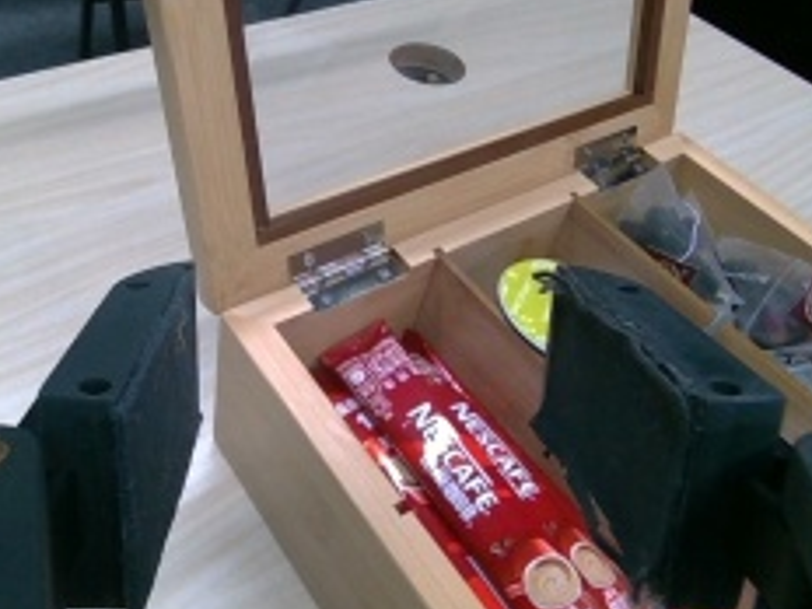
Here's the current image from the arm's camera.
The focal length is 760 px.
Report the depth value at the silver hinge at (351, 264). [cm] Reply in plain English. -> The z-distance from the camera to the silver hinge at (351, 264) is 25.4cm.
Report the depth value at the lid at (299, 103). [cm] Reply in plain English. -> The z-distance from the camera to the lid at (299, 103) is 23.3cm.
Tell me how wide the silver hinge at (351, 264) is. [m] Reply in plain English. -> To fit around the silver hinge at (351, 264), the fingers should spread 0.020m.
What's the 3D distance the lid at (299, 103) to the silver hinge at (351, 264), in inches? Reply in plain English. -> The silver hinge at (351, 264) lies at a distance from the lid at (299, 103) of about 2.2in.
